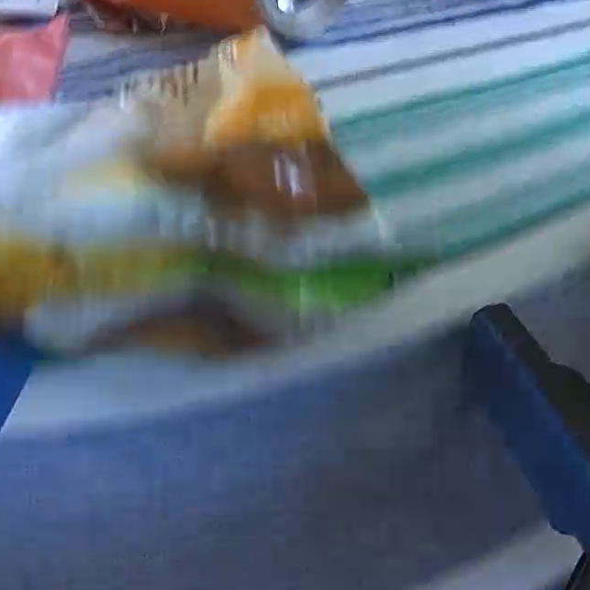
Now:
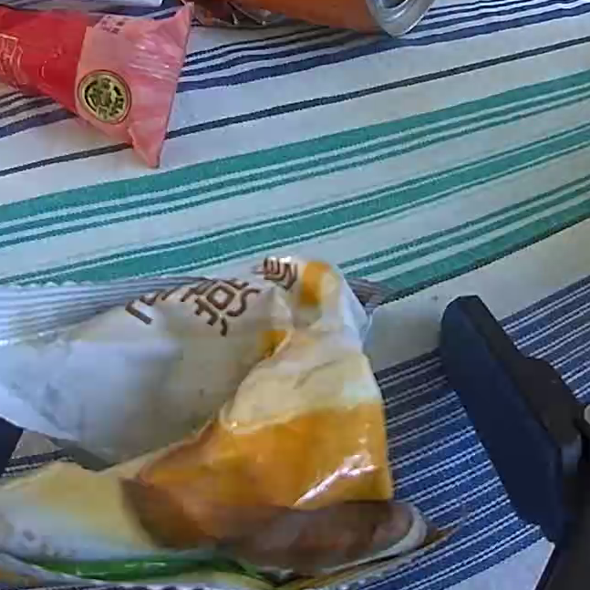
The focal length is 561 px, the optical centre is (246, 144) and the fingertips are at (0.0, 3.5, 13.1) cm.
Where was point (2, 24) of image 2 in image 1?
out of view
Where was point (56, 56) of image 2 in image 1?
out of view
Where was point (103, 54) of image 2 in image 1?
out of view
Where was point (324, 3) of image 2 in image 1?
[215, 6]
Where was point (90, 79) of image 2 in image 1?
out of view
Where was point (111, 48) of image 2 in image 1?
out of view
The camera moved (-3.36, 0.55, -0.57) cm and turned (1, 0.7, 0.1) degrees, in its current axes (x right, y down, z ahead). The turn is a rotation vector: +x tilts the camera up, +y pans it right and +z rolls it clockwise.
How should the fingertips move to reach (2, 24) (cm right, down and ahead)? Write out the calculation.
Match in image 1: out of view, so can't triangulate
Depth ≈ 13.7 cm
Right of the camera ≈ -6.5 cm
Down from the camera ≈ -3.2 cm
From the fingertips = (right, down, depth) - fingertips = (-6.5, -3.2, 13.7) - (0.0, 3.5, 13.1) = (-6.5, -6.7, 0.6) cm
If I closed now, would that point be between the fingertips? no
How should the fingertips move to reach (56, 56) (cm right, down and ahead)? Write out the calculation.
Match in image 1: out of view, so can't triangulate
Depth ≈ 13.4 cm
Right of the camera ≈ -4.8 cm
Down from the camera ≈ -2.2 cm
From the fingertips = (right, down, depth) - fingertips = (-4.8, -2.2, 13.4) - (0.0, 3.5, 13.1) = (-4.8, -5.7, 0.3) cm
If I closed now, would that point be between the fingertips? no
